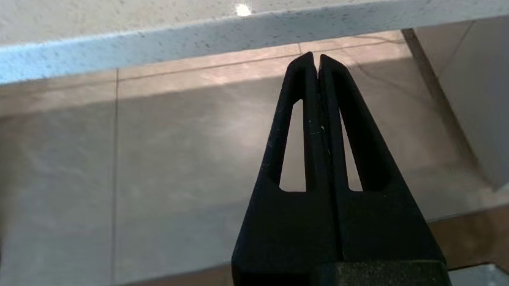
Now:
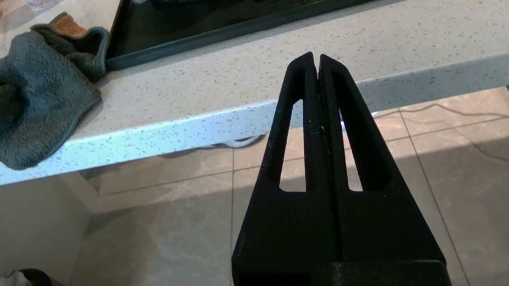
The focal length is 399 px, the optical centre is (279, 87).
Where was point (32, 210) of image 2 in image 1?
out of view
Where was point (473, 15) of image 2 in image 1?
out of view
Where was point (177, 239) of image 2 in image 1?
[52, 151]
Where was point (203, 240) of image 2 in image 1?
[83, 152]
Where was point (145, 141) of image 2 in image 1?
[2, 65]
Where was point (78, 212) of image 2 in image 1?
out of view
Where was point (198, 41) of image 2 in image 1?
out of view
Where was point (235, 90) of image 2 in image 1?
[122, 10]
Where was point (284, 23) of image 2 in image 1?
out of view
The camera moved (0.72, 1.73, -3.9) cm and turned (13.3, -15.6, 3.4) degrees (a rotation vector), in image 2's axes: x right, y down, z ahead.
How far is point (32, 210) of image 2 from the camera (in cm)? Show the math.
In image 1: out of view, so can't triangulate
Estimated depth ≈ 118.1 cm
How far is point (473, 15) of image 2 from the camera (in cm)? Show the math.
In image 1: out of view, so can't triangulate
Estimated depth ≈ 38.1 cm
